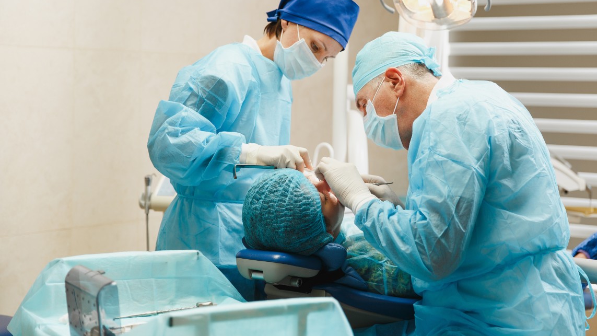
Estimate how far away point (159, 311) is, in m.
1.636
